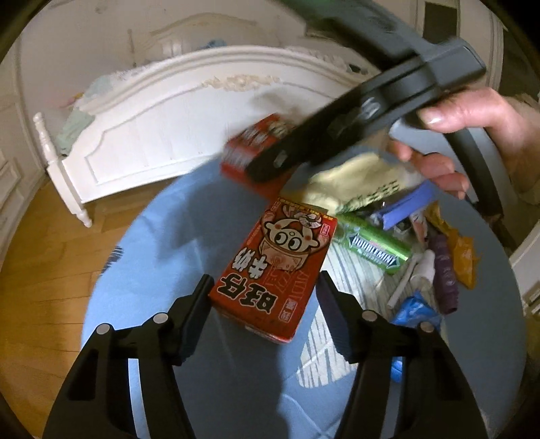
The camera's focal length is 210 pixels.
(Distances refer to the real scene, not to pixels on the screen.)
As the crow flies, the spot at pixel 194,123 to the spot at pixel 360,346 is 35.4 in.
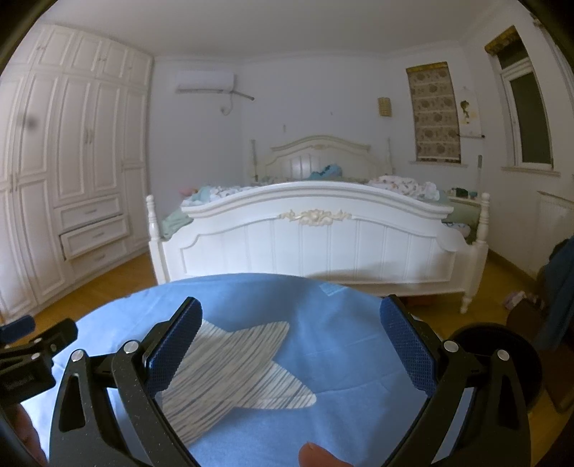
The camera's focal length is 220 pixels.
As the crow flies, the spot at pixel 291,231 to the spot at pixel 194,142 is 91.2 in.
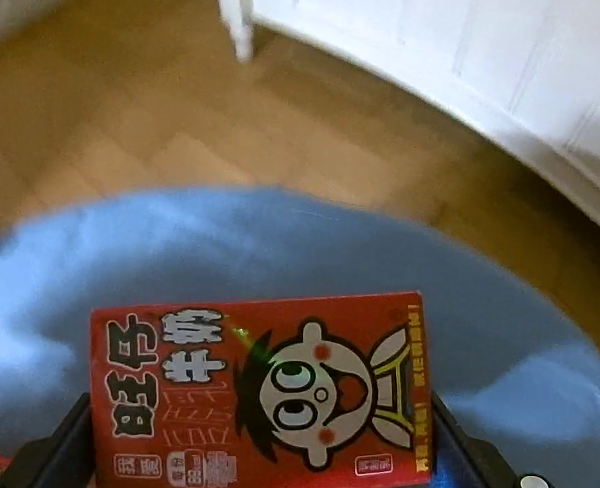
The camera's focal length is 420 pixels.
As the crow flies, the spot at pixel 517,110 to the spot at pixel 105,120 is 39.2 in.
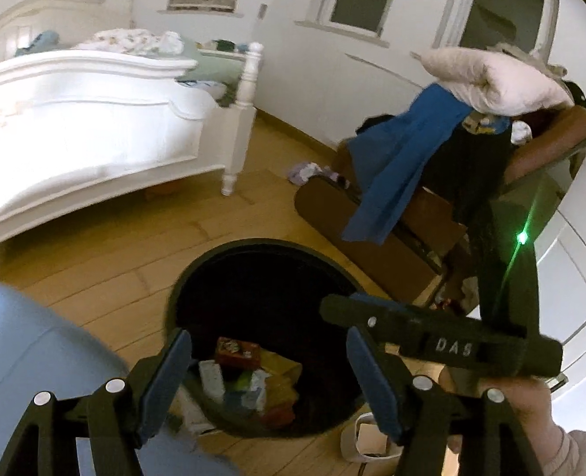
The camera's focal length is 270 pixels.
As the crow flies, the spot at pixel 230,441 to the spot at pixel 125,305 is 19.7 in.
